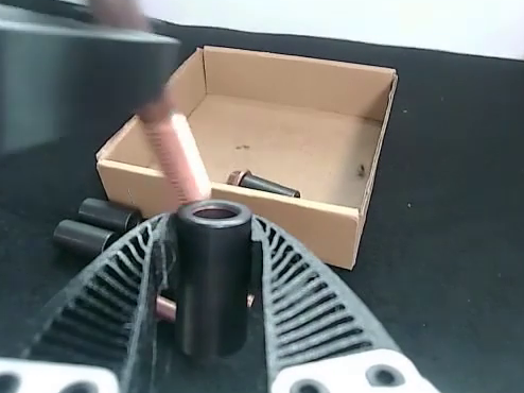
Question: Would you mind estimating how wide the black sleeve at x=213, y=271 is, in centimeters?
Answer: roughly 1.8 centimeters

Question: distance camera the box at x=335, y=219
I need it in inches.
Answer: roughly 9.8 inches

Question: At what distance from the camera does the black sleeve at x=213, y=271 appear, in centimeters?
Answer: roughly 11.8 centimeters

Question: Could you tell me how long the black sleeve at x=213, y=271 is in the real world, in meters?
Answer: roughly 0.040 meters

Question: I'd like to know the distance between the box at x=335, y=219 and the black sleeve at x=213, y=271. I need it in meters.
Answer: roughly 0.143 meters

